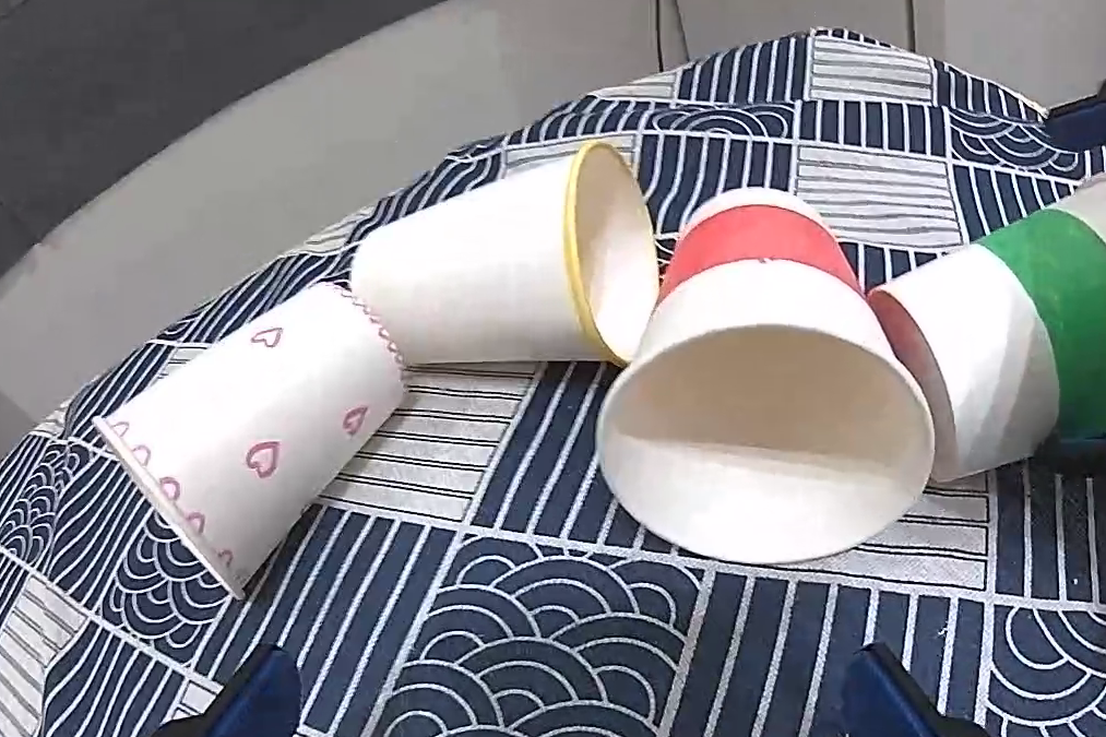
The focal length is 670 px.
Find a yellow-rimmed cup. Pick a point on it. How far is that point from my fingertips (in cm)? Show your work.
Where the fingertips would meet: pixel (566, 637), depth ≈ 13.1 cm
Yellow-rimmed cup: pixel (536, 265), depth ≈ 17.9 cm
Ahead = object depth − fingertip depth = 17.9 − 13.1 = 4.8 cm
Right of the fingertips ≈ -0.8 cm
Down from the fingertips ≈ -8.9 cm
Straight-line distance = √(ahead² + right² + down²) = √(4.8² + (-0.8)² + (-8.9)²) = 10.1 cm
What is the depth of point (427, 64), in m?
0.77
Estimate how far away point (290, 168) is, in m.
0.79
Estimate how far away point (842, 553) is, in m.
0.16
